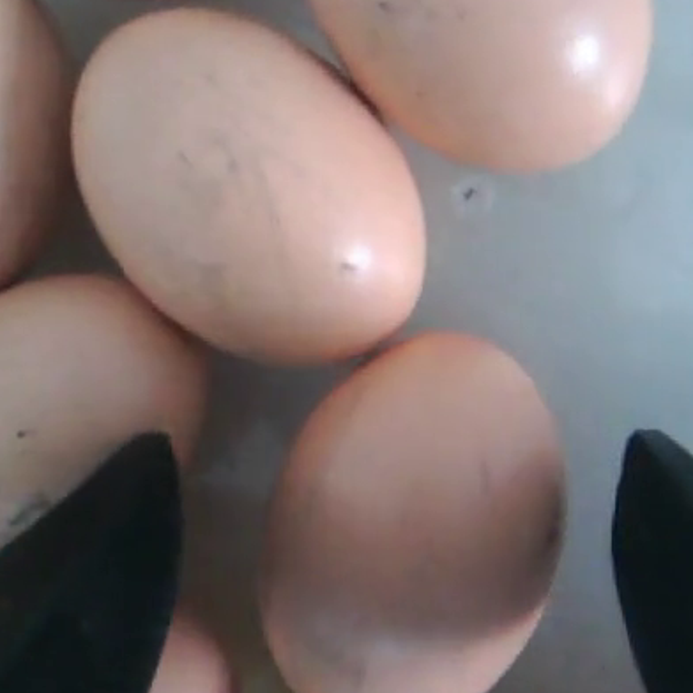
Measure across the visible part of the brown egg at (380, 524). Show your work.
Actual size ≈ 3.8 cm
Edges: (275, 499), (555, 566)
Size in pixels = √((555 − 275)² + (566 − 499)²) = 288 px
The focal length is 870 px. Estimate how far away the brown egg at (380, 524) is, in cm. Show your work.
Distance = focal length × actual size ÷ size in pixels = 870 × 3.8 ÷ 288 = 11.5 cm
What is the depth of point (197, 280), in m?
0.111
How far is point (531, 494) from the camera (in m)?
0.113
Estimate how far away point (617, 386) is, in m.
0.147
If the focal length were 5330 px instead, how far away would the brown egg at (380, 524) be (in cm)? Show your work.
Distance = focal length × actual size ÷ size in pixels = 5330 × 3.8 ÷ 288 = 70.3 cm
